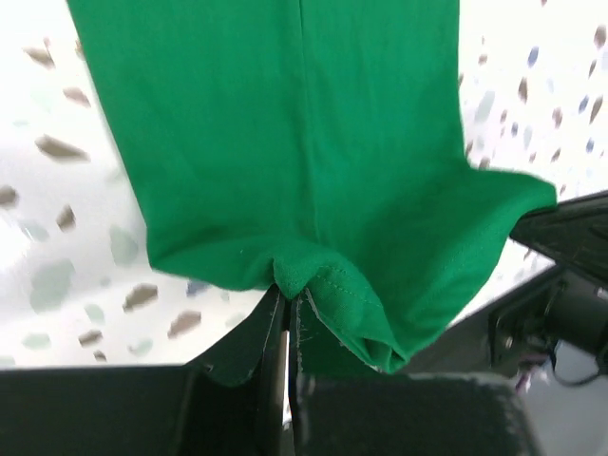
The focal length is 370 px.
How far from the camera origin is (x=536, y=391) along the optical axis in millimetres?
478

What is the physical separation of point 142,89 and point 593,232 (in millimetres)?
220

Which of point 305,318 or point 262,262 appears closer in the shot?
point 305,318

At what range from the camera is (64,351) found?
0.186 m

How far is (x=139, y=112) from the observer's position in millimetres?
169

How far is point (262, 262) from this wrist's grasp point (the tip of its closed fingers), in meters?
0.016

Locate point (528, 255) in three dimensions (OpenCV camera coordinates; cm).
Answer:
(22.5, 2.5, 37.9)

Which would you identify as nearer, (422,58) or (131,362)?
(131,362)

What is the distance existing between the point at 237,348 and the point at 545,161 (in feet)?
1.197

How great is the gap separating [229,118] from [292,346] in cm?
14.0

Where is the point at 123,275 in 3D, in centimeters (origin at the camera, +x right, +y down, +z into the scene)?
(-9.6, 2.3, 18.9)

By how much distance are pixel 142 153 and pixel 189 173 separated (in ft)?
0.079

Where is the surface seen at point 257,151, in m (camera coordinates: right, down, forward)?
(-0.029, -0.044, 0.203)

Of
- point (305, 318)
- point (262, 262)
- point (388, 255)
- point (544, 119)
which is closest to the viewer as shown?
point (305, 318)

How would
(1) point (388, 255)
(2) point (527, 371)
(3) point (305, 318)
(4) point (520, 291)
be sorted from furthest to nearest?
(2) point (527, 371)
(4) point (520, 291)
(1) point (388, 255)
(3) point (305, 318)

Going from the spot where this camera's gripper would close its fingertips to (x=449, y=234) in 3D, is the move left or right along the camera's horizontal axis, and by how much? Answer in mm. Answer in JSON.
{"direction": "right", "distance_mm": 83}

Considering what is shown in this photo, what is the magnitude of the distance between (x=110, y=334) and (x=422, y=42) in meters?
0.251

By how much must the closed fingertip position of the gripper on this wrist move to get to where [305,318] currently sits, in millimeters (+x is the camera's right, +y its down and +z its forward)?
(7, 0, -44)

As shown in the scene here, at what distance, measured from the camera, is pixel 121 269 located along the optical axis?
18.8 centimetres

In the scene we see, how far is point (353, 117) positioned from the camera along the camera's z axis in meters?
0.226

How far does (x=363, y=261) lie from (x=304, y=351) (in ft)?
0.504

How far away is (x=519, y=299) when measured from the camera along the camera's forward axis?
15.00 inches

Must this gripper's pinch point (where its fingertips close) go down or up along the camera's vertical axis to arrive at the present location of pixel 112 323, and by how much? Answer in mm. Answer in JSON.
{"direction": "down", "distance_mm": 24}

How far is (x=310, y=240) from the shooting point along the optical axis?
0.751ft

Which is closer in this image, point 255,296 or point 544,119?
point 255,296

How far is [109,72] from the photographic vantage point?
158mm

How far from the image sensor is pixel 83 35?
15.0cm
